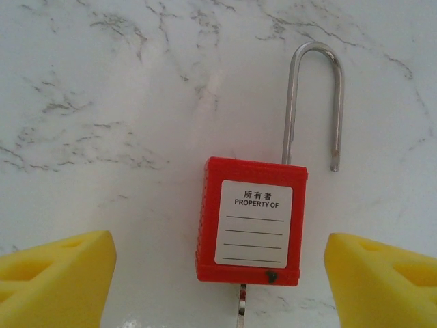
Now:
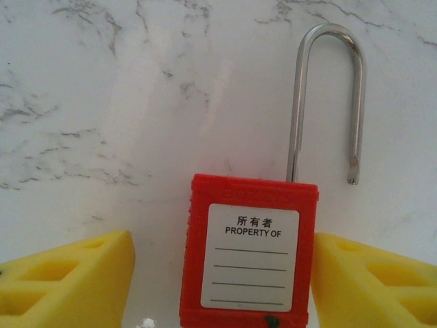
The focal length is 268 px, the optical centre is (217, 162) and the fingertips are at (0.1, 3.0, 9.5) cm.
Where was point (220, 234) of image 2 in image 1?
[231, 205]
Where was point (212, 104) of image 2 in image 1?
[220, 104]
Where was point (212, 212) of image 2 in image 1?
[224, 187]
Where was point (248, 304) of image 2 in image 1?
[253, 261]
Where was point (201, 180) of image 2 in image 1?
[215, 161]
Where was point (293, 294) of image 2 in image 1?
[288, 254]
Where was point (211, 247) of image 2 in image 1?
[223, 215]
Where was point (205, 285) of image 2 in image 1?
[218, 246]
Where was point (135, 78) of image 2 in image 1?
[157, 80]
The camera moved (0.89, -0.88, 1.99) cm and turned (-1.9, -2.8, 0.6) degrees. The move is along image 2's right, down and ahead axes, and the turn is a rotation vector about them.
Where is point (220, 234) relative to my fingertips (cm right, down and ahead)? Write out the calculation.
Match in image 1: (231, 205)
Lens distortion: small
With the camera's turn undone = (231, 205) rotated by (1.9, 2.8, -0.6) degrees = (244, 196)
Shift in y = 196 − 234 = -38 px
Pixels from centre = 196 − 162 = 34 px
Depth = (focal length × move down − pixels from centre × move ahead) ÷ shift = (268 × (-0.88) − 34 × 1.99) ÷ (-38) = (-235.84 − 67.66) ÷ (-38) = -303.5 ÷ (-38) = 8.0 cm
Right of the camera = (x − centre x) × depth ÷ focal length = (220 − 217) × 8.0 ÷ 268 = 0.1 cm
Down from the camera = (y − centre y) × depth ÷ focal length = (234 − 162) × 8.0 ÷ 268 = 2.1 cm
From the fingertips = (right, down, depth) − fingertips = (0.1, 2.1, 8.0) − (0.1, 3.0, 9.5) = (0.0, -0.9, -1.5) cm
Would closing now pinch that exact spot? maybe
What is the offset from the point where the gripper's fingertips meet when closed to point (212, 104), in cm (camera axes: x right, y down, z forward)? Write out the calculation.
Match in image 1: (220, 104)
Lens distortion: small
With the camera's turn undone = (220, 104) rotated by (1.9, 2.8, -0.6) degrees = (233, 94)
Shift in x = 233 − 212 = 21 px
Pixels from centre = 233 − 217 = 16 px
Depth = (focal length × move right − pixels from centre × move ahead) ÷ shift = (268 × 0.89 − 16 × 1.99) ÷ 21 = (238.52 − 31.84) ÷ 21 = 206.68 ÷ 21 = 9.8 cm
Right of the camera = (x − centre x) × depth ÷ focal length = (212 − 217) × 9.8 ÷ 268 = -0.2 cm
Down from the camera = (y − centre y) × depth ÷ focal length = (104 − 162) × 9.8 ÷ 268 = -2.1 cm
From the fingertips = (right, down, depth) − fingertips = (-0.2, -2.1, 9.8) − (0.1, 3.0, 9.5) = (-0.3, -5.1, 0.3) cm
Would closing now pinch that exact spot? no
